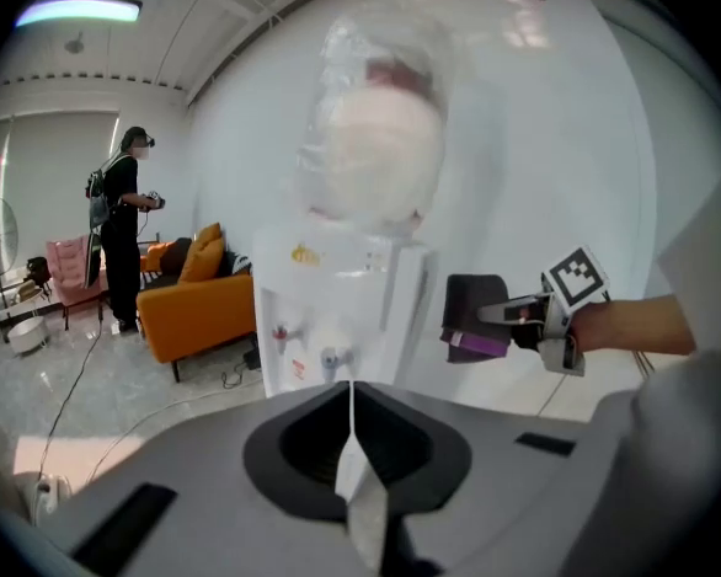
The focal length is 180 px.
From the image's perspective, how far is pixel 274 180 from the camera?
92.0 centimetres

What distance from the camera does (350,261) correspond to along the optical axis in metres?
0.231

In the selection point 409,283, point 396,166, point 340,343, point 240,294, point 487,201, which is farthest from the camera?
point 240,294

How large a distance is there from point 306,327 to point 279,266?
0.130m

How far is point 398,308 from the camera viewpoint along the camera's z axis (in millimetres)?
212

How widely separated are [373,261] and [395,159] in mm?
169

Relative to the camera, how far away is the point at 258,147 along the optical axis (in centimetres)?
94.8

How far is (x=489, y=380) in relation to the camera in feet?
1.784

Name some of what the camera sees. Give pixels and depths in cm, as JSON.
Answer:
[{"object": "cloth", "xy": [475, 319], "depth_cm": 27.0}]

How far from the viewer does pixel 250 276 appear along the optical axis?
114.8 centimetres

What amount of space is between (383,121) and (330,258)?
0.721ft

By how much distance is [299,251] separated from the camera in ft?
0.878

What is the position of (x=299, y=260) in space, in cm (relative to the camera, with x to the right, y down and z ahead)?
(-9.2, -4.3, 27.1)

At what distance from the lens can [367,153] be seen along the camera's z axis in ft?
0.773

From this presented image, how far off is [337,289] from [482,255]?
511 mm

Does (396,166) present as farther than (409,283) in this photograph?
Yes

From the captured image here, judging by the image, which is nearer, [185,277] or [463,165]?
[463,165]

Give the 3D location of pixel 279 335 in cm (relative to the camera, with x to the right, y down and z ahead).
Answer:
(-14.5, 8.5, 31.2)
